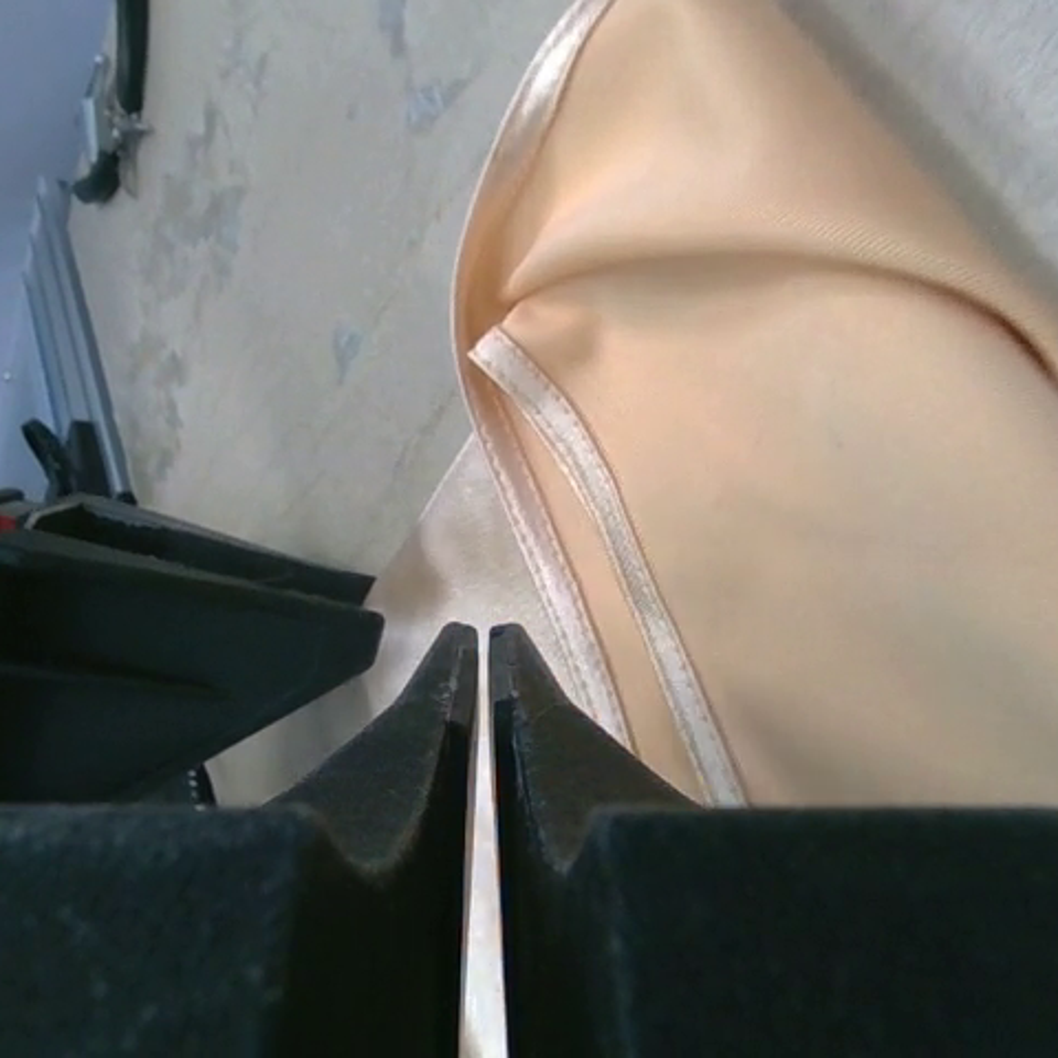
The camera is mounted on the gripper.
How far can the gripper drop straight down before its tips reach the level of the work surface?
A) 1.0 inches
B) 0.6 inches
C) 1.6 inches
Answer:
C)
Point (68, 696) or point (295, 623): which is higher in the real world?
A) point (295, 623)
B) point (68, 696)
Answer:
B)
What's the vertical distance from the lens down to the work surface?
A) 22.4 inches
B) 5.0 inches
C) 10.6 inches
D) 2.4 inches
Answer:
B)
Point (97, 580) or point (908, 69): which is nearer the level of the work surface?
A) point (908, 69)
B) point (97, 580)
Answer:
A)
